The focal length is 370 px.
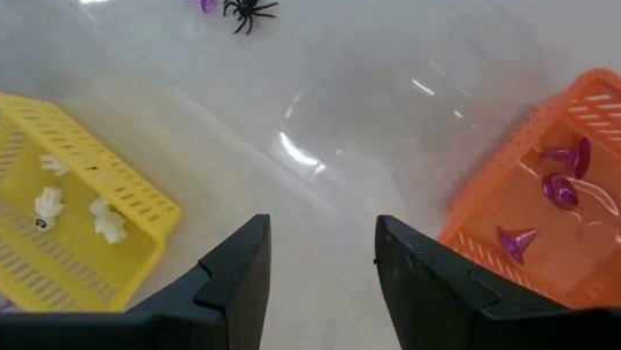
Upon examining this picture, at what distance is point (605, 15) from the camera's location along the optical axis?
0.204 meters

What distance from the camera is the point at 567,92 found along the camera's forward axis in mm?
165

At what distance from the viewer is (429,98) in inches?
8.89

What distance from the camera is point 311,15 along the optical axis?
0.736 feet

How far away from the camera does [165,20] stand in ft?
0.780

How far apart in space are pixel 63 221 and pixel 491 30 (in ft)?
1.053

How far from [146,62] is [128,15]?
32mm

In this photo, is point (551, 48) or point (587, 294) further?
point (587, 294)

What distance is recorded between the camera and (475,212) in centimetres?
23.3

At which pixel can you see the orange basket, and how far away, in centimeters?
(597, 99), 17.9 centimeters

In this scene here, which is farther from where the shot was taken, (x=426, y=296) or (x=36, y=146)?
(x=36, y=146)

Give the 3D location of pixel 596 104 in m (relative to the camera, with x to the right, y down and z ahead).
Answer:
(0.138, -0.034, 0.184)

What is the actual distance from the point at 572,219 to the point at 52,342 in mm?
265

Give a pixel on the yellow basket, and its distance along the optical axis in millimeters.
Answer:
(0, 129), 240 millimeters

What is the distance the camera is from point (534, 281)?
0.236m

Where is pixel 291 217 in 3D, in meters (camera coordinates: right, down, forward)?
(-0.013, 0.029, 0.256)

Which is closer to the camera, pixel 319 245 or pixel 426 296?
pixel 426 296

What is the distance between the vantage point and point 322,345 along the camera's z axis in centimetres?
27.6

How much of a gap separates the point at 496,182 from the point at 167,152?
0.674 ft
